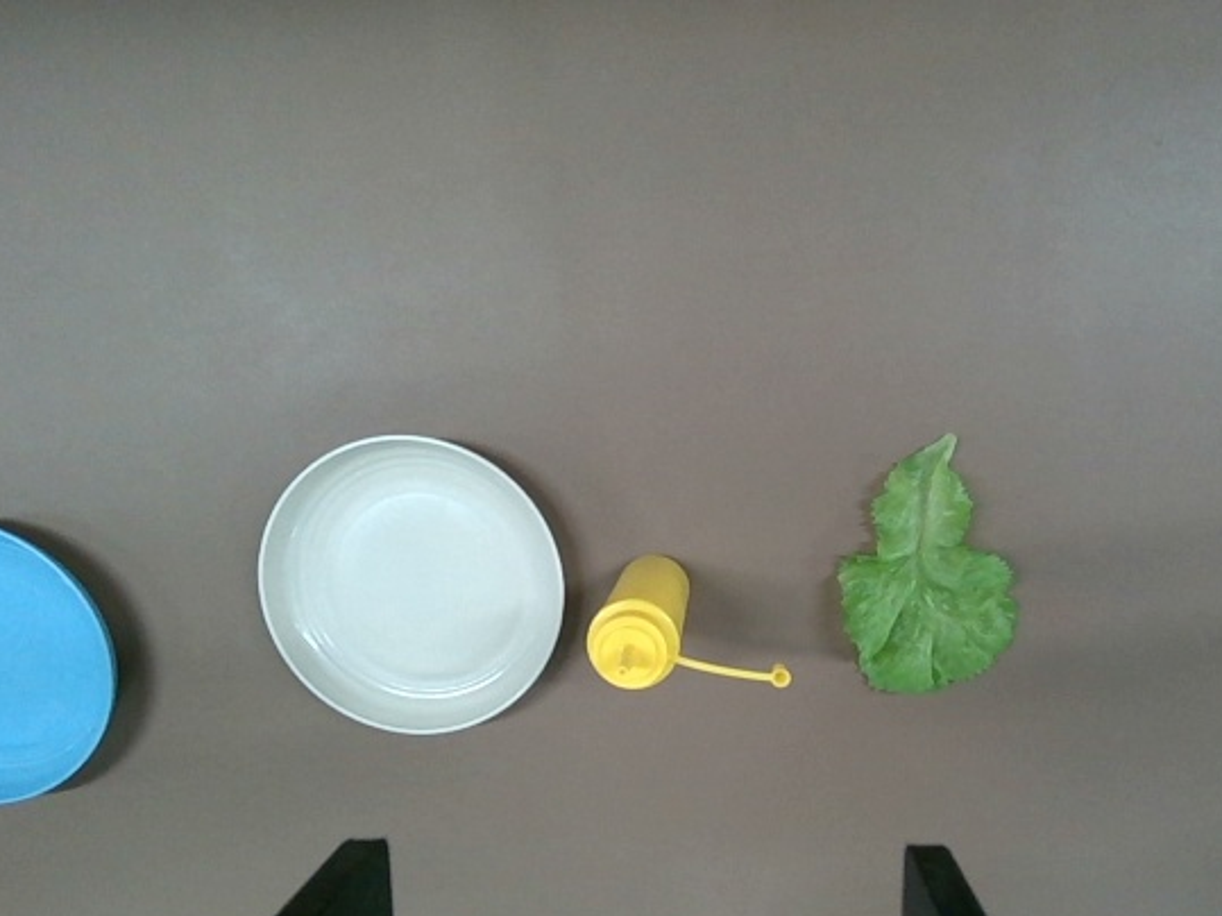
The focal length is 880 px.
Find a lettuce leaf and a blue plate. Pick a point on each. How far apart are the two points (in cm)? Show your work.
Lettuce leaf: at (930, 613), depth ≈ 57.3 cm
Blue plate: at (51, 674), depth ≈ 58.4 cm
Difference in the image plane ≈ 58.9 cm
Depth difference = 58.4 - 57.3 = 1.1 cm
Distance = √(difference in the image plane² + depth difference²) = √(58.9² + 1.1²) = 58.9 cm
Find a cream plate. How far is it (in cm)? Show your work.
Location: (413, 590)
Opposite edges: (259, 584), (563, 584)
Apparent size = 563 - 259 = 304 px
Real size ≈ 19.7 cm
Depth = focal length × real size / apparent size = 880 × 19.7 / 304 = 57.0 cm
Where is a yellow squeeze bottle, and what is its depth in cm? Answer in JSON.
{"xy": [633, 640], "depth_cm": 43.6}
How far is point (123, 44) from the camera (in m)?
0.529
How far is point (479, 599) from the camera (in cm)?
58.6
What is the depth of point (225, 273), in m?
0.554
